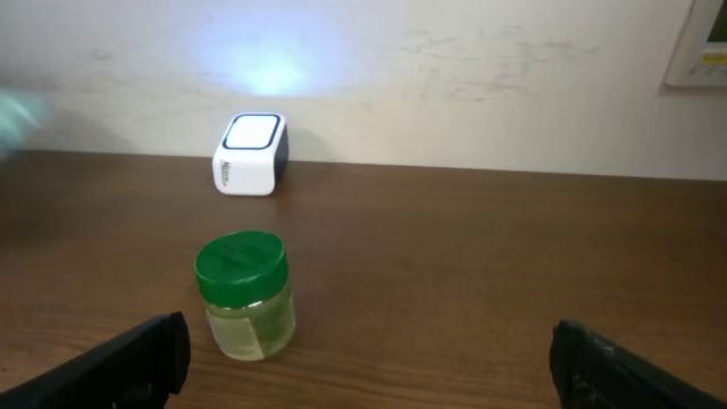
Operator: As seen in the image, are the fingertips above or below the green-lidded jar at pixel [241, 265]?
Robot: below
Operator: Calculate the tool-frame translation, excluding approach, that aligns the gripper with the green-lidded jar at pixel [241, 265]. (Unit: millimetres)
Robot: 85 mm left, 78 mm down
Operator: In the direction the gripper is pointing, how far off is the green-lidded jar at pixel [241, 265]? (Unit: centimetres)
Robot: approx. 14.8 cm
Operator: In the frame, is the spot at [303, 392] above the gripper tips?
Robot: no
